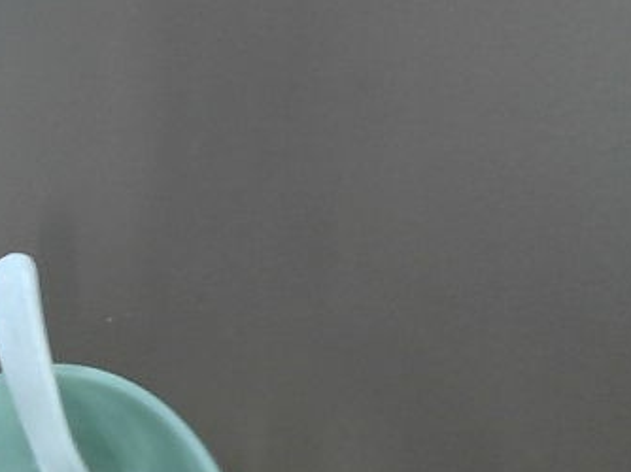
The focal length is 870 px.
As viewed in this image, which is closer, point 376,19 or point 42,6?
point 376,19

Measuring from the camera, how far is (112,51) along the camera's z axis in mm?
366

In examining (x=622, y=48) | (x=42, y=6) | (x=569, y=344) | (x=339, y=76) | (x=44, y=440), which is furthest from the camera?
(x=42, y=6)

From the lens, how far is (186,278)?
328 millimetres

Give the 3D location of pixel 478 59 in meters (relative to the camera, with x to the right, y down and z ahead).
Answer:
(0.057, -0.062, 0.327)

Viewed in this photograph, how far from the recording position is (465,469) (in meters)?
0.285

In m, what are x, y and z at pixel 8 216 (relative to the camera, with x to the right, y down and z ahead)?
(-0.128, -0.009, 0.355)

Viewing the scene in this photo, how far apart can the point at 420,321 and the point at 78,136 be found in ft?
0.528

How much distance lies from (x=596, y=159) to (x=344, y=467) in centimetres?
13.3

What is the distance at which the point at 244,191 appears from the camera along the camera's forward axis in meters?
0.333

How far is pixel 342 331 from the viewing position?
0.308 meters

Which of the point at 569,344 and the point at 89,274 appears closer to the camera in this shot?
the point at 569,344

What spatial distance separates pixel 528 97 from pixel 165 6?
0.151 meters

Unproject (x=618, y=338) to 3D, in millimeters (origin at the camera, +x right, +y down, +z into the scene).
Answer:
(96, 33, 287)

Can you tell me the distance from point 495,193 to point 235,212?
0.094 m

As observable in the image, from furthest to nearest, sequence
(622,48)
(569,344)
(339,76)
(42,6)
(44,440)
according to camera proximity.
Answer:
(42,6) → (339,76) → (622,48) → (569,344) → (44,440)

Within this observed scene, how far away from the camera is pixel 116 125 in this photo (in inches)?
13.98

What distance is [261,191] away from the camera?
13.03 inches

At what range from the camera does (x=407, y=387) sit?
297mm

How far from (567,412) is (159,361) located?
5.62 inches

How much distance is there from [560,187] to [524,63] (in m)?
0.048

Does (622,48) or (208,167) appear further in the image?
(208,167)

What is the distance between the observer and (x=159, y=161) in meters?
0.345
